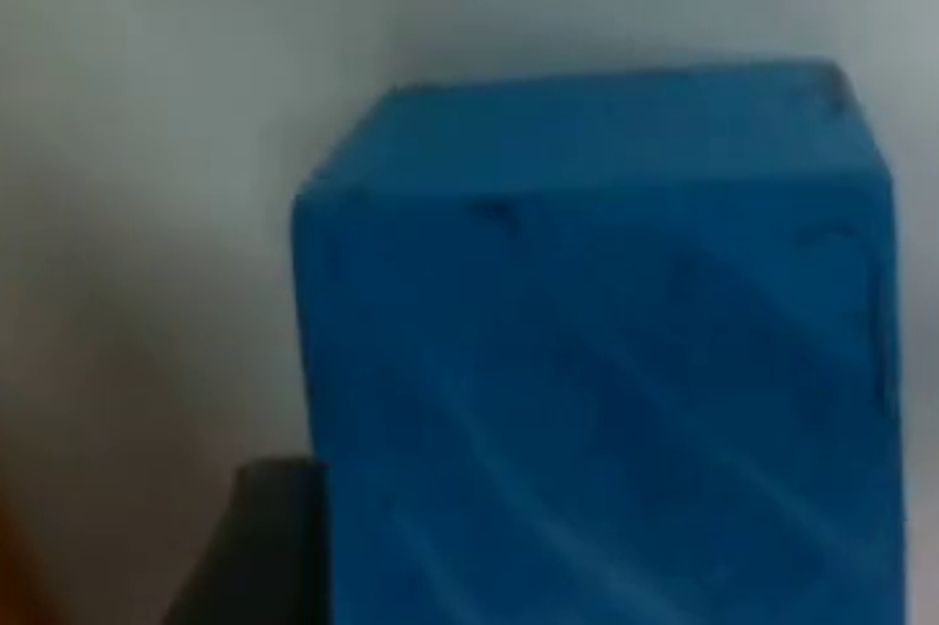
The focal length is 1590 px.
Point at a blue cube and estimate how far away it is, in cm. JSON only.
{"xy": [603, 382], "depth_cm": 12.7}
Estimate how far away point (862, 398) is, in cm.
12.2
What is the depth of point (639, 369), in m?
0.13
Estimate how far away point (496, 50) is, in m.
0.17
